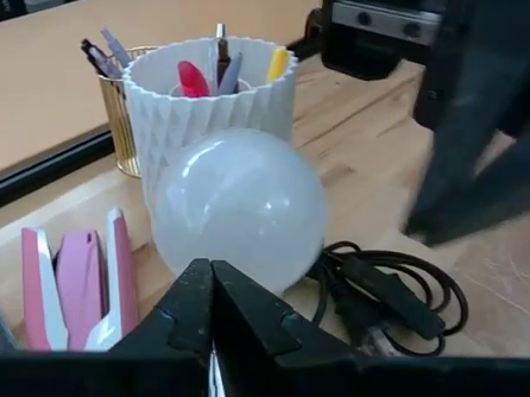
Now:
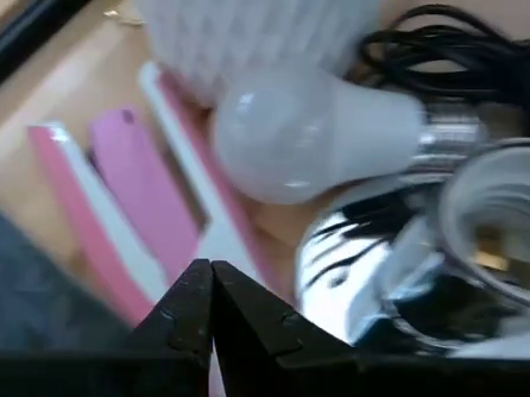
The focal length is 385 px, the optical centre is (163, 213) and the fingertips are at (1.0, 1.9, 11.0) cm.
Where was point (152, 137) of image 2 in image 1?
[99, 256]
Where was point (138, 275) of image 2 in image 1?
[53, 337]
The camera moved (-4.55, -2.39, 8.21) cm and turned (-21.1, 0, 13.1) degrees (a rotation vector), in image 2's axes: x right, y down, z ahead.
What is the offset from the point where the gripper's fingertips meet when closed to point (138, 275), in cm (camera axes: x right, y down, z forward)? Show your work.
Match in image 1: (53, 337)
Lens distortion: small
Without the rotation = (53, 337) rotated by (21.1, 0, -13.1) degrees = (73, 213)
Shift in x = 73 − 138 = -65 px
Pixels from centre = 73 − 163 = -90 px
Depth = (focal length × move right − pixels from centre × move ahead) ÷ shift = (385 × (-4.55) − (-90) × 8.21) ÷ (-65) = (-1751.75 − (-738.9)) ÷ (-65) = -1012.85 ÷ (-65) = 15.6 cm
Right of the camera = (x − centre x) × depth ÷ focal length = (138 − 163) × 15.6 ÷ 385 = -1.0 cm
Down from the camera = (y − centre y) × depth ÷ focal length = (275 − 213) × 15.6 ÷ 385 = 2.5 cm
From the fingertips = (right, down, depth) − fingertips = (-1.0, 2.5, 15.6) − (1.0, 1.9, 11.0) = (-2.0, 0.6, 4.6) cm
Between the fingers? no
